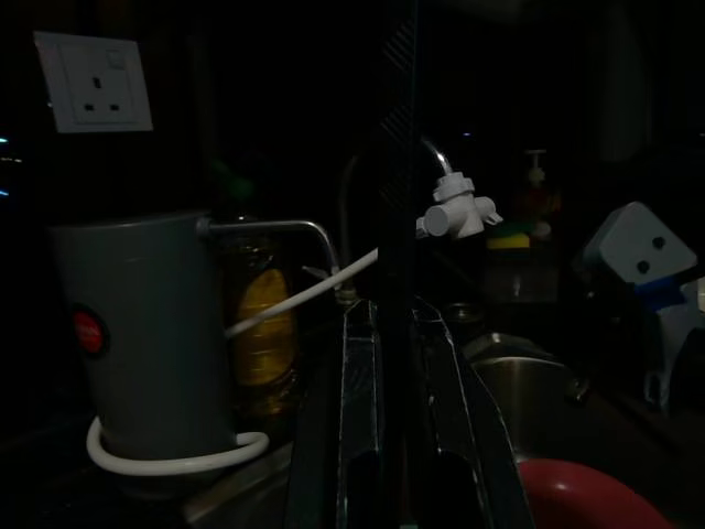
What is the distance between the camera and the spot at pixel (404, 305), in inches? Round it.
3 inches
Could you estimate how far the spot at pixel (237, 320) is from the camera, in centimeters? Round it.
47 centimeters
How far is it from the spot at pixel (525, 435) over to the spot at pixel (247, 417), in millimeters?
397 millimeters
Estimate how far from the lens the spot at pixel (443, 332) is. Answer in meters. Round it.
0.08 meters
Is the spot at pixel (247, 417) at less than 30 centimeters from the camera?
No
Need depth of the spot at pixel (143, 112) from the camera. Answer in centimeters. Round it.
43 centimeters
